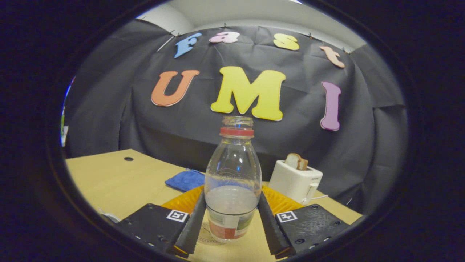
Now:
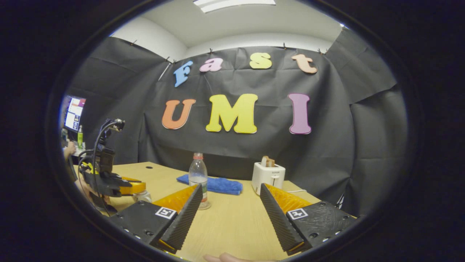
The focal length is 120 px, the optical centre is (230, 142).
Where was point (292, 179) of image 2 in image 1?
hidden
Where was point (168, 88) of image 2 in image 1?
[166, 59]
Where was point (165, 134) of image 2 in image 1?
[153, 112]
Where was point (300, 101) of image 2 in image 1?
[333, 92]
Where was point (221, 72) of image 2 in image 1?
[237, 44]
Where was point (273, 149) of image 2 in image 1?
[300, 145]
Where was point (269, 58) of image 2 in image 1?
[295, 41]
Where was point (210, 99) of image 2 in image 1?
[221, 70]
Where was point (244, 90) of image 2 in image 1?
[267, 66]
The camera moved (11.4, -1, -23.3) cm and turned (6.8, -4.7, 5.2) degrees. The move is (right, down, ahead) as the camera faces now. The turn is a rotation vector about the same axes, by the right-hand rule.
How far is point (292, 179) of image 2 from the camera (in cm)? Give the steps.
In image 1: hidden, so can't triangulate
Depth ≈ 69.5 cm
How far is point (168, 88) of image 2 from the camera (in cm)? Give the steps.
In image 1: (166, 59)
Lens distortion: too large to triangulate
Depth ≈ 98.9 cm
